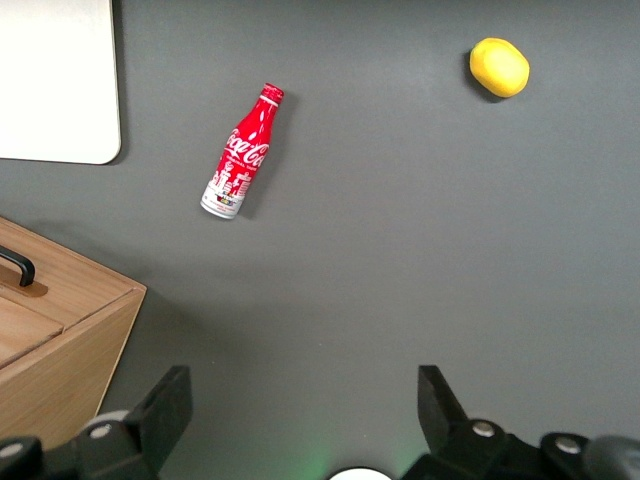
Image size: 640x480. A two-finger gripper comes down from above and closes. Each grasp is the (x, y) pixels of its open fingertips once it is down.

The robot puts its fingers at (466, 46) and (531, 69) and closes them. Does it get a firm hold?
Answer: Yes

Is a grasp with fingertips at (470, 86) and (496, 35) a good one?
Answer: Yes

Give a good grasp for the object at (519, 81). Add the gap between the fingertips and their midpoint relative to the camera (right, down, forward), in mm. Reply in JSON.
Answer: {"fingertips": [[477, 93], [515, 43]], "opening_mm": 73, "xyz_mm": [217, -218, 485]}

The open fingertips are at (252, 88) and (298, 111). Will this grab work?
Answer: No

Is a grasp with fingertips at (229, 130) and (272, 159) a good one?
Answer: Yes

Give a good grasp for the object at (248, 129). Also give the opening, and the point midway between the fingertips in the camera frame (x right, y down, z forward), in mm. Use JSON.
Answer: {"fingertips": [[225, 139], [270, 164]], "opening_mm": 68, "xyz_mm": [-105, -120, 524]}

